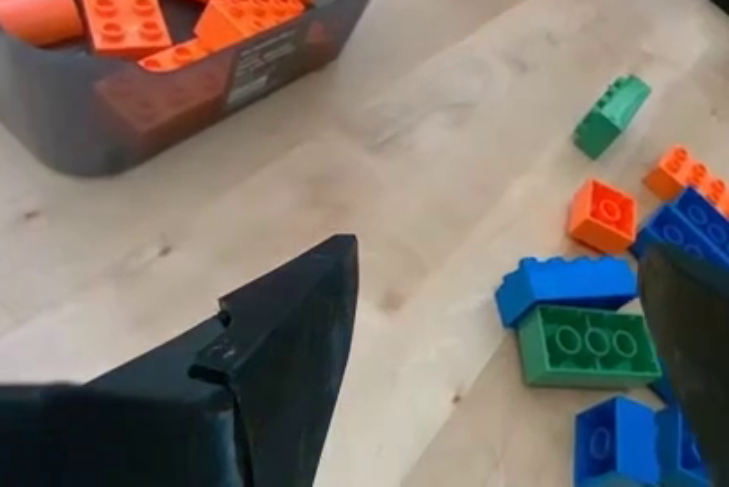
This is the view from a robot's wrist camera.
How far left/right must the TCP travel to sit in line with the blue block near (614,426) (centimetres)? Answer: 6.1cm right.
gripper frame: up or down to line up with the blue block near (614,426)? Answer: Down.
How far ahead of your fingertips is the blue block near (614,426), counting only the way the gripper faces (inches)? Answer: ~3.8in.
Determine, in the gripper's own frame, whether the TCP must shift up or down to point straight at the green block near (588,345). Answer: Down.
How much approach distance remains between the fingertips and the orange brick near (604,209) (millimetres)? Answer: ~216mm.
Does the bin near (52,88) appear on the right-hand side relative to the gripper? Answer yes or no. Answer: No.
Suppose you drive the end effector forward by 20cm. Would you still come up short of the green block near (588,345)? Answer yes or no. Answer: No.
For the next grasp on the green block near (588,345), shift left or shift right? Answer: Right.
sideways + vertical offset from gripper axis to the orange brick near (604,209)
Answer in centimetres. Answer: 8.1cm right; 8.3cm down.
